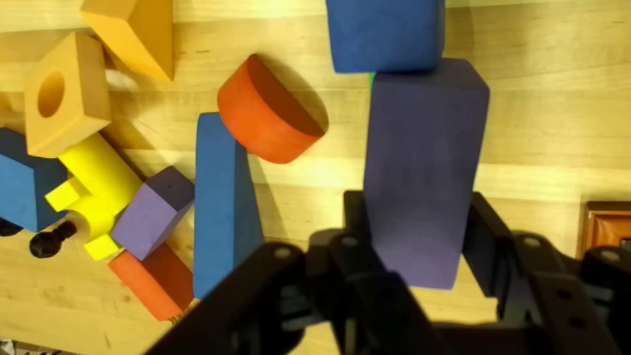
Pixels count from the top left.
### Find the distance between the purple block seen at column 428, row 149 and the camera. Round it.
It's roughly 14 cm from the lens.

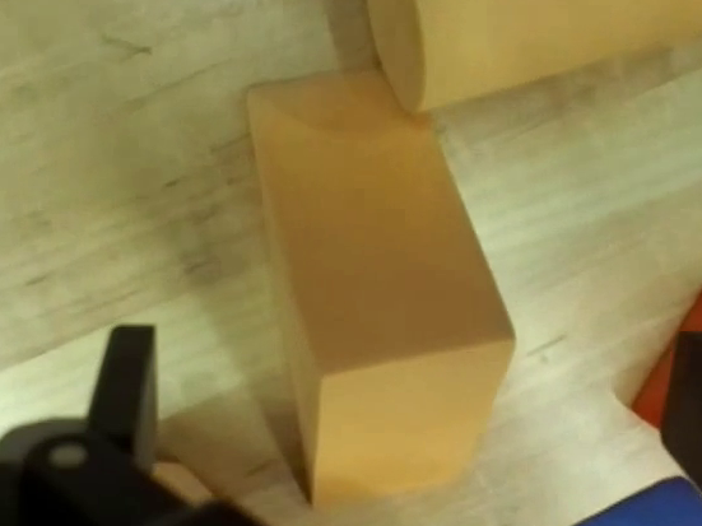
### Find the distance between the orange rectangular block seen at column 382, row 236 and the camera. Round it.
It's roughly 18 cm from the lens.

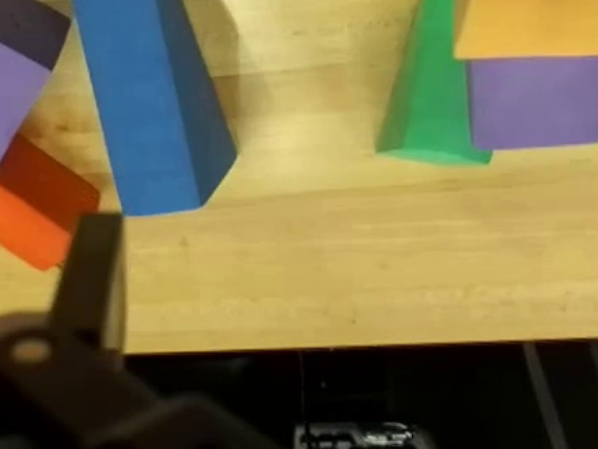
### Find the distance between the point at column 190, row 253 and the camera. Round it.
It's roughly 55 cm from the lens.

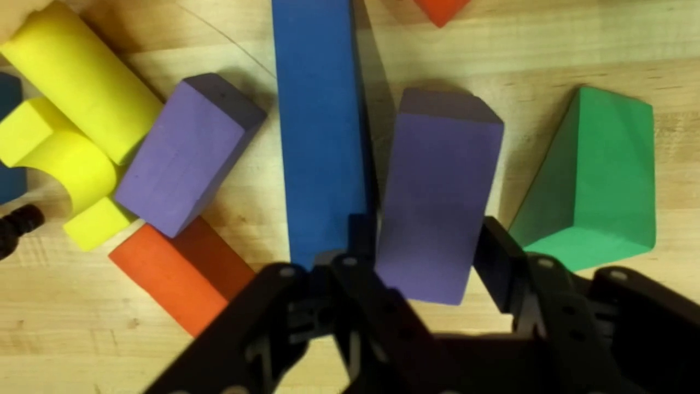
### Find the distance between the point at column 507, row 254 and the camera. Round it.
It's roughly 13 cm from the lens.

